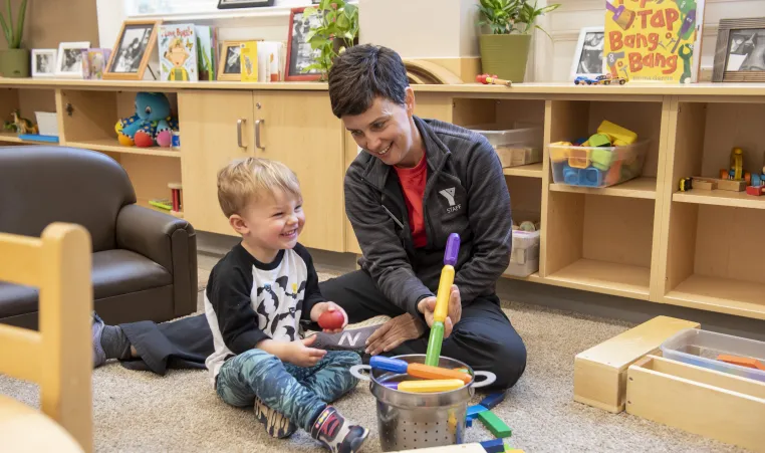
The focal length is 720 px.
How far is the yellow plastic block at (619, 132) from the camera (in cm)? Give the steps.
Edge pixels: (598, 126), (634, 142)
Physical span: about 12.5 cm
Span in the image = sqrt((634 - 598)^2 + (142 - 126)^2) = 39 px
Distance from the camera = focal length * physical span / span in the image = 720 * 12.5 / 39 = 230.8 cm
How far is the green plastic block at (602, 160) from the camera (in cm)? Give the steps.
Edge pixels: (602, 146), (602, 171)
Physical span: about 7.3 cm
Span in the image = 171 - 146 = 25 px
Distance from the camera = focal length * physical span / span in the image = 720 * 7.3 / 25 = 210.2 cm
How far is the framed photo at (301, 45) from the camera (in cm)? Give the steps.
Edge pixels: (301, 7), (303, 80)
Physical span: about 31.5 cm
Span in the image = sqrt((303 - 301)^2 + (80 - 7)^2) = 73 px
Distance from the camera = focal length * physical span / span in the image = 720 * 31.5 / 73 = 310.7 cm
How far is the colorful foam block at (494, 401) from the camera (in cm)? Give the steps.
Edge pixels: (483, 406), (504, 391)
Physical span: about 6.1 cm
Span in the image = sqrt((504 - 483)^2 + (406 - 391)^2) = 26 px
Distance from the camera = focal length * physical span / span in the image = 720 * 6.1 / 26 = 168.9 cm
